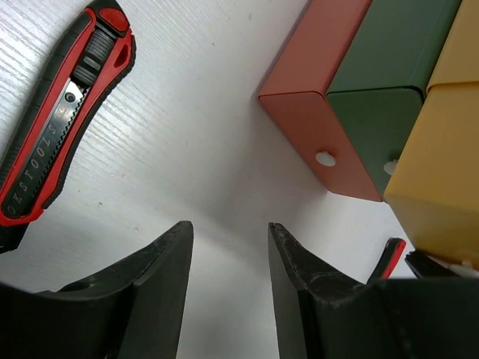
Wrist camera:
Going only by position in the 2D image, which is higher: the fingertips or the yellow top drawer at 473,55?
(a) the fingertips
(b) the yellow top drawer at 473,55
b
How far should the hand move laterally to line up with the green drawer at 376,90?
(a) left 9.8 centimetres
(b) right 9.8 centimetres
b
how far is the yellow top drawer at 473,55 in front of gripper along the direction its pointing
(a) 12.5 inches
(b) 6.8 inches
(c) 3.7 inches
c
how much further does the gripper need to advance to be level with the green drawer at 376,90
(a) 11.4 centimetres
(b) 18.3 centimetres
a
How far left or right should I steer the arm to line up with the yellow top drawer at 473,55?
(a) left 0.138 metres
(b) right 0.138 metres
b
